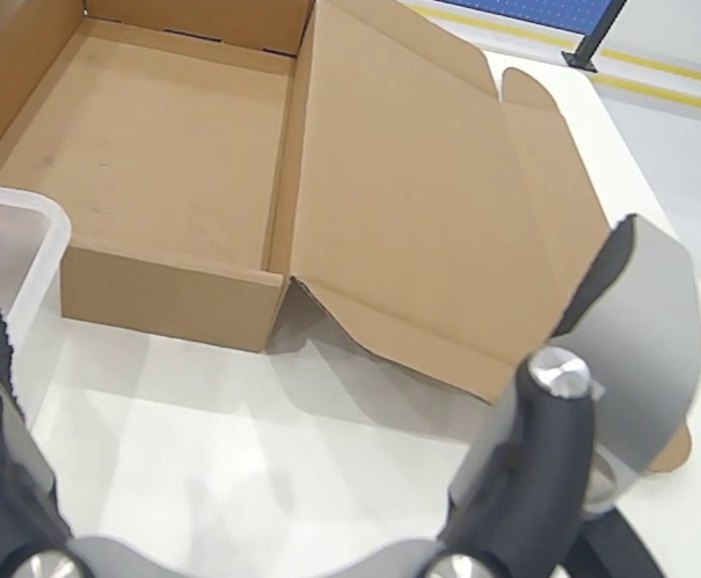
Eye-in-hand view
Depth-wise, pixel 700,97 exceeds pixel 663,270 by 243.1 cm.
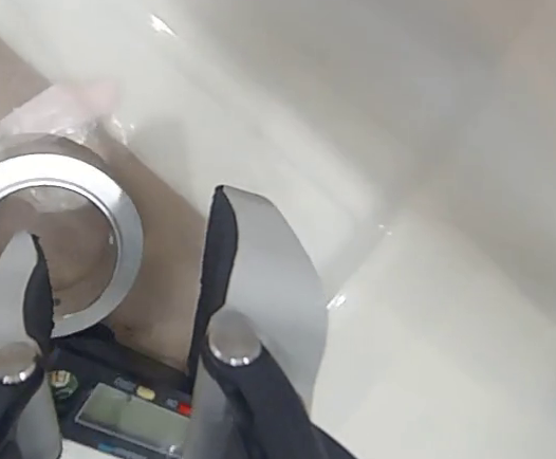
Depth-wise, pixel 321,230 exceeds pixel 96,15 by 5.0 cm.
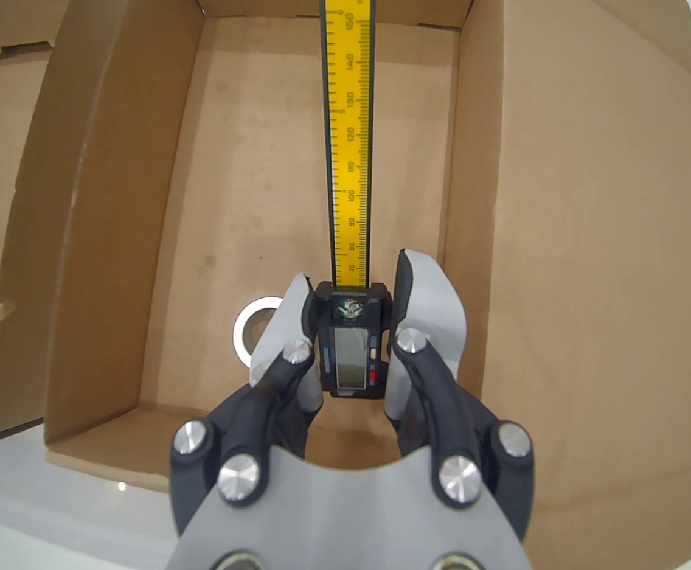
Depth-wise, pixel 193,4 exceeds pixel 96,370 by 3.3 cm.
